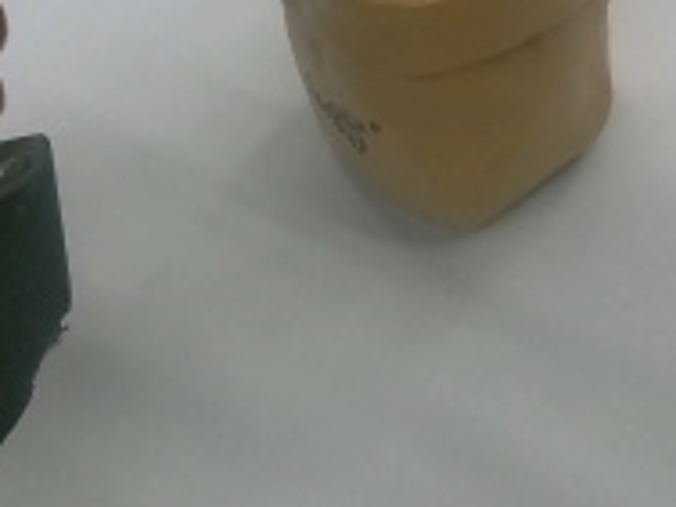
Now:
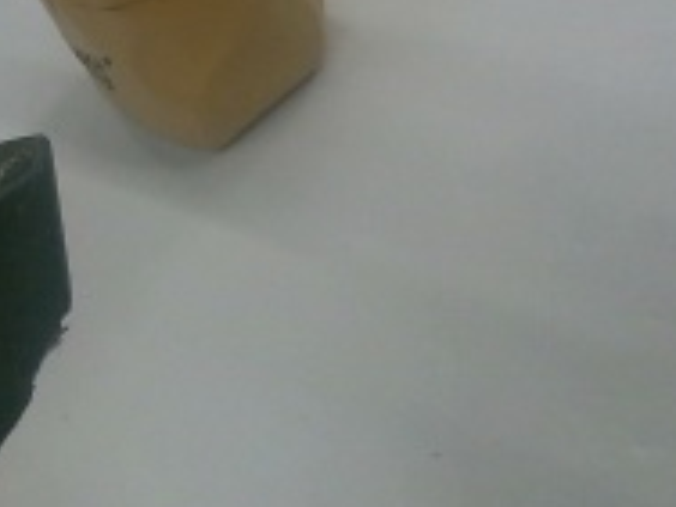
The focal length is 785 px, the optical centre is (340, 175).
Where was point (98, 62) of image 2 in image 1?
[360, 124]
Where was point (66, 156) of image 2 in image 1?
[277, 210]
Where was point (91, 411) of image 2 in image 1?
out of view
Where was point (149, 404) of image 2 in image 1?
out of view
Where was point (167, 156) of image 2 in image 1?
[403, 227]
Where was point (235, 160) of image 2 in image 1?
[489, 246]
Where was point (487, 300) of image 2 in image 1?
out of view
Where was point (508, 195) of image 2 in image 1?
out of view
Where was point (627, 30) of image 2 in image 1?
out of view
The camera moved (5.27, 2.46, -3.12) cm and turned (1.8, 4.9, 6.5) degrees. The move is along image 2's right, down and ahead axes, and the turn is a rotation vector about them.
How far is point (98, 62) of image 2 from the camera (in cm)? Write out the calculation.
Match in image 1: (360, 124)
Lens distortion: small
Corrected for the turn = (360, 124) rotated by (-1.8, -4.9, -6.5) degrees = (288, 150)
Parallax in x = 288 - 98 = 190 px
Pixels from centre = 288 - 340 = -52 px
Depth = (focal length * move right - pixels from centre * move ahead) / parallax = (785 * 5.27 - (-52) * (-3.12)) / 190 = (4136.95 - 162.24) / 190 = 3974.71 / 190 = 20.9 cm
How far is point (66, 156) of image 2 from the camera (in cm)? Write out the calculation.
Match in image 1: (277, 210)
Lens distortion: small
Corrected for the turn = (277, 210) rotated by (-1.8, -4.9, -6.5) degrees = (215, 246)
Parallax in x = 215 - 66 = 149 px
Pixels from centre = 215 - 340 = -125 px
Depth = (focal length * move right - pixels from centre * move ahead) / parallax = (785 * 5.27 - (-125) * (-3.12)) / 149 = (4136.95 - 390) / 149 = 3746.95 / 149 = 25.1 cm
